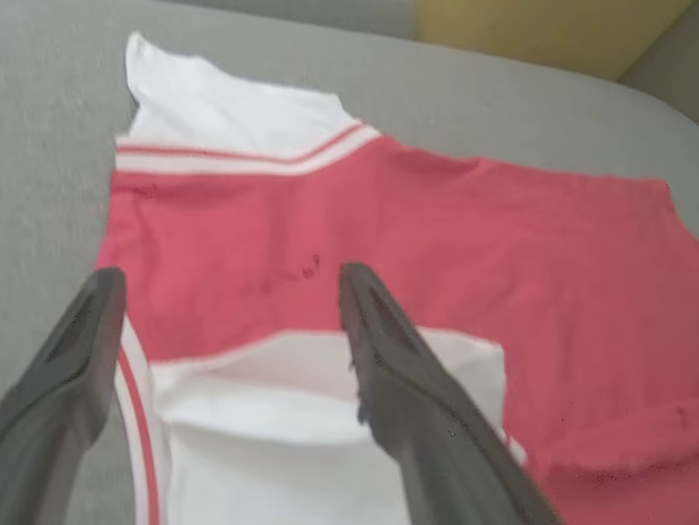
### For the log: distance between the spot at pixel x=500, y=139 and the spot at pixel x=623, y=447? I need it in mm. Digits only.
231

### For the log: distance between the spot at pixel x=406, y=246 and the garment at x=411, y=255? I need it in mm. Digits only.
6

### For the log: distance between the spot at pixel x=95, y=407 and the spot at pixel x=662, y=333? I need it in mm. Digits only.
365

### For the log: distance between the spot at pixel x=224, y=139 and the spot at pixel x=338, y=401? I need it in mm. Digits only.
155

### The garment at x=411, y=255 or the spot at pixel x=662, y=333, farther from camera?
spot at pixel x=662, y=333

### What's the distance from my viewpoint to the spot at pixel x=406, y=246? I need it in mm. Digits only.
308

